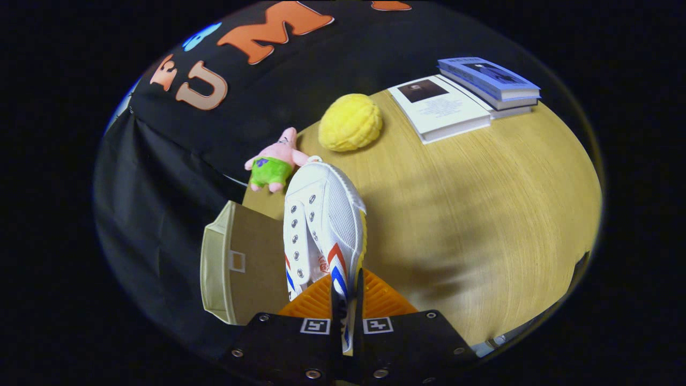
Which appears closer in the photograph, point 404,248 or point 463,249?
point 463,249

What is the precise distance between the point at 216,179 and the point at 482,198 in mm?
1341

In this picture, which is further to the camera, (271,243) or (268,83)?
(268,83)

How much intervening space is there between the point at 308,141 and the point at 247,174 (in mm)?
807

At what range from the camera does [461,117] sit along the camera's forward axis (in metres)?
0.260

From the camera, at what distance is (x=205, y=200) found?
86.2 centimetres

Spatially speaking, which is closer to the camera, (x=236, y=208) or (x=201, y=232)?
(x=236, y=208)

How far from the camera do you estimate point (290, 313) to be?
7.8 cm

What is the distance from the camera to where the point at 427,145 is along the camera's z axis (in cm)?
31.7

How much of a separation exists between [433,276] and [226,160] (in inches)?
50.12

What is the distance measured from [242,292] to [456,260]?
0.368 metres

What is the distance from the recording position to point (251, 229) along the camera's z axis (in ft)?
1.069

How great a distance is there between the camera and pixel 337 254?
0.413ft

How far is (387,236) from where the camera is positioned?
319mm

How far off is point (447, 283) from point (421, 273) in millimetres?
52

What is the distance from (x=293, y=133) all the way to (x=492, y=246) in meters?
0.740

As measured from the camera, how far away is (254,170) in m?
0.521

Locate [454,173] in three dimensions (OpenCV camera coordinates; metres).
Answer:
(0.192, -0.055, 0.272)

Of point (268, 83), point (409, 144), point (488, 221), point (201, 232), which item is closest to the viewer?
point (488, 221)

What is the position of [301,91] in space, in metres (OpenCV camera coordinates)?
(-0.194, -0.524, 0.592)

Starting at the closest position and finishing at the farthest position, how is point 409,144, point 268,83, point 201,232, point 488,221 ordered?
point 488,221, point 409,144, point 268,83, point 201,232

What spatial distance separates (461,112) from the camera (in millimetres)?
264

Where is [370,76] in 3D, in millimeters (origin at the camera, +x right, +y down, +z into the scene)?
(88, -549, 515)
